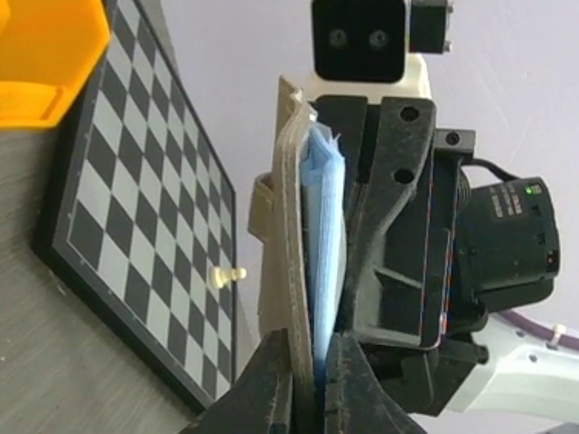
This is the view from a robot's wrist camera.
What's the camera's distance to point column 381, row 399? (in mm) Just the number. 99
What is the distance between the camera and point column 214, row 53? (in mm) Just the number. 782
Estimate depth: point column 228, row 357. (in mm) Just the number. 650
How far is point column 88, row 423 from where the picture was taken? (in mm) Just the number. 418
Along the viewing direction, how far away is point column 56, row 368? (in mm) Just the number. 398
